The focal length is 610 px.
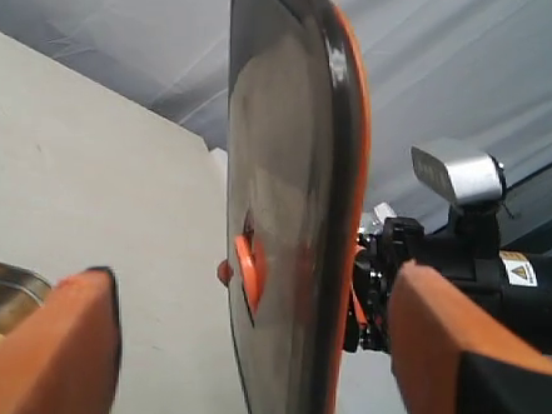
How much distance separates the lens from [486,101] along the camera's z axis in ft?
4.96

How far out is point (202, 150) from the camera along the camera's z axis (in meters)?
1.06

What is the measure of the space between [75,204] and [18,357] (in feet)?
1.91

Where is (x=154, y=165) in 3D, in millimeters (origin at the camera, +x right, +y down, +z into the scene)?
(-170, -58, 856)

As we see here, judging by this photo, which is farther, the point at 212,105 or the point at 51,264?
the point at 212,105

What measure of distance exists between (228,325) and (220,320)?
0.52 inches

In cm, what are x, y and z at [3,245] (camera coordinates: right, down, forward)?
(-23.0, 3.2, 51.8)

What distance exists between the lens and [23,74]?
0.70 meters

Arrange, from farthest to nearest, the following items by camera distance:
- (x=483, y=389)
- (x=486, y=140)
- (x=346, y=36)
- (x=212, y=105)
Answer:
(x=486, y=140), (x=212, y=105), (x=346, y=36), (x=483, y=389)

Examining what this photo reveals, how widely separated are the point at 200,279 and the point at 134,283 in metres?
0.14

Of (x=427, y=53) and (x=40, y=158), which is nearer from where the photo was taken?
(x=40, y=158)

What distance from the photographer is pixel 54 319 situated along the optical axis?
9.4 cm

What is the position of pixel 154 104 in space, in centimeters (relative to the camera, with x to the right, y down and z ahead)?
(-21.0, -17.7, 104.8)

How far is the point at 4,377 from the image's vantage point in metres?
0.08

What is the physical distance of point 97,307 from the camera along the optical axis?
0.10 m

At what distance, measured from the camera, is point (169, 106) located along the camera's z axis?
42.14 inches

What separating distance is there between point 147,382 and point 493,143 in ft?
4.55

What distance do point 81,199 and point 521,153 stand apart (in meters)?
1.52

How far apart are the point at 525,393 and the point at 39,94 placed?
71.5 centimetres

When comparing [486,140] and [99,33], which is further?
[486,140]

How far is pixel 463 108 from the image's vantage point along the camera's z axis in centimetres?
148.7

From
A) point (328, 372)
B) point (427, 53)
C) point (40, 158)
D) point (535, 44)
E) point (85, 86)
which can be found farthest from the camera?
point (535, 44)

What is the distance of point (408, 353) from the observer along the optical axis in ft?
0.37
